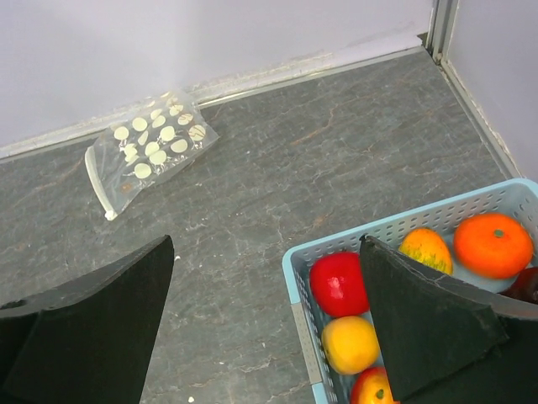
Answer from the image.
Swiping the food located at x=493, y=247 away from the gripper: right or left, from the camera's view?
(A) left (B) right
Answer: B
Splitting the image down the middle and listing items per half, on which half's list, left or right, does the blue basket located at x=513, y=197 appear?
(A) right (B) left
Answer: A
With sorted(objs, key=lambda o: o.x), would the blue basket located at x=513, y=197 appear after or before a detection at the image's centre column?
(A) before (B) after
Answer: B
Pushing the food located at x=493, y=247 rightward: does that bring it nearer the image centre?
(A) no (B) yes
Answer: A
